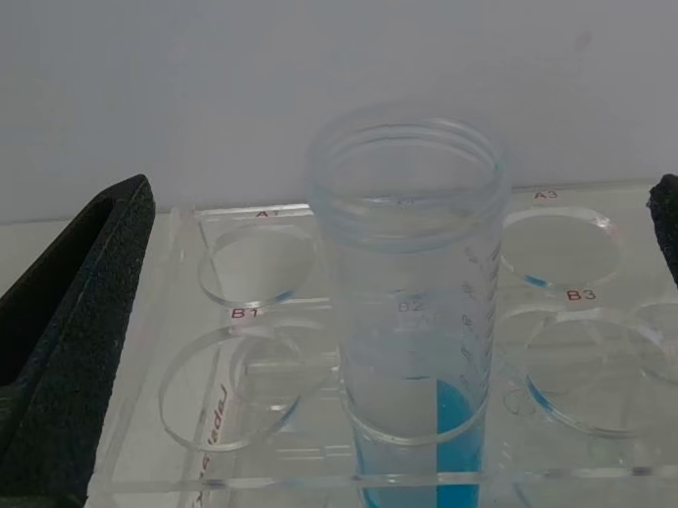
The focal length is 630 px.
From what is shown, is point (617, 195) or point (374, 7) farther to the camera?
point (617, 195)

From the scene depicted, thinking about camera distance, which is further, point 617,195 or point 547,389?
point 617,195

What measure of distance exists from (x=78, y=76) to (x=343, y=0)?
0.377ft

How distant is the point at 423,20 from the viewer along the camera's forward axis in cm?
23.5

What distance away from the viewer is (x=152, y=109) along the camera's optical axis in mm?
267

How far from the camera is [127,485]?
21.1cm

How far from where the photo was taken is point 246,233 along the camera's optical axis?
0.915ft

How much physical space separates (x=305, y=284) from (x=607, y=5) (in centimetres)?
15.6

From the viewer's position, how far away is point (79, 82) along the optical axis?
26.1cm

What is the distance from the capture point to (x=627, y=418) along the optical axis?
7.57 inches

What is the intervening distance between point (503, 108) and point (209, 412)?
165 millimetres

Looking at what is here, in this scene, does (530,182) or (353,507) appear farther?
(530,182)

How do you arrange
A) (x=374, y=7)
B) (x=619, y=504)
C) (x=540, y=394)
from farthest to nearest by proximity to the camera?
1. (x=374, y=7)
2. (x=540, y=394)
3. (x=619, y=504)

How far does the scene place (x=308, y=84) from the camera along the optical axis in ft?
0.838

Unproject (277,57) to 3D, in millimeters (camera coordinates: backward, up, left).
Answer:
(-248, 78, 25)

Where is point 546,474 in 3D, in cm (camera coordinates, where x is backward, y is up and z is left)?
(-18.4, -6.3, -5.9)

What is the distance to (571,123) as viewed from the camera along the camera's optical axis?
0.261 metres

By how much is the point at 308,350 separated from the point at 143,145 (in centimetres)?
12.2

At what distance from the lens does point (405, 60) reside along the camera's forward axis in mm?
246

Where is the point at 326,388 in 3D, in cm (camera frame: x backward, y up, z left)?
(-22.0, -4.6, 0.4)

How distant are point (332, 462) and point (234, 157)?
0.143 meters

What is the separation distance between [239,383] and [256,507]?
0.154ft

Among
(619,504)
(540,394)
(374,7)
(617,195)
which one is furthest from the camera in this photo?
(617,195)
